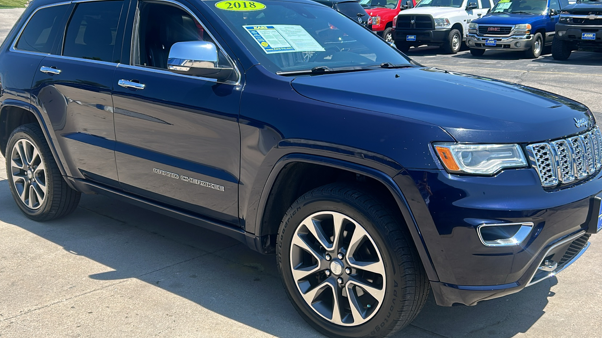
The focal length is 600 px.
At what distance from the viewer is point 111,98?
13.0 ft

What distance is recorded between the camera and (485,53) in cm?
1888

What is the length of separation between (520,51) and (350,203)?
1640cm

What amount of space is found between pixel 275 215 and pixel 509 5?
1590 centimetres

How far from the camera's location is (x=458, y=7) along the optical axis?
18682mm

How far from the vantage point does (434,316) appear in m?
3.37

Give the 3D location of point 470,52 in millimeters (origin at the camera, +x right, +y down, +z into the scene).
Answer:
(5078, -3501, 18052)

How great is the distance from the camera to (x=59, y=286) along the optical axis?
3.68 meters

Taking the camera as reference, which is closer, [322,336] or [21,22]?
[322,336]

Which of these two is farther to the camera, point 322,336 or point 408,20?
point 408,20

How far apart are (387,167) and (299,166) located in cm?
60

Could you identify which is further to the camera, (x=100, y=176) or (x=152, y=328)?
(x=100, y=176)

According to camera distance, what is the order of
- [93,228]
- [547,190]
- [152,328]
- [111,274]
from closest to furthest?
[547,190] < [152,328] < [111,274] < [93,228]

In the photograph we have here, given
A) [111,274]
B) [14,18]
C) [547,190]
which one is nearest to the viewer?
[547,190]

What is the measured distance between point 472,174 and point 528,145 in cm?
34

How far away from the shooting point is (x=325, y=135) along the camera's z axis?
9.53ft

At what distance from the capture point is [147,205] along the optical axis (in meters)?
3.96

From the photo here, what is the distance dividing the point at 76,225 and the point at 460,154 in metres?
3.38

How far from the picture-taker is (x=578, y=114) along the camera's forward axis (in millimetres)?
3143

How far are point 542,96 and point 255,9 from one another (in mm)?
1795

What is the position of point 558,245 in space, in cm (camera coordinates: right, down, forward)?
(118, 35, 276)

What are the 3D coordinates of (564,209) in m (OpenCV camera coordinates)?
(1.19, 0.19, 2.73)

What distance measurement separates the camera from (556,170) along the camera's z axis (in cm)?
278
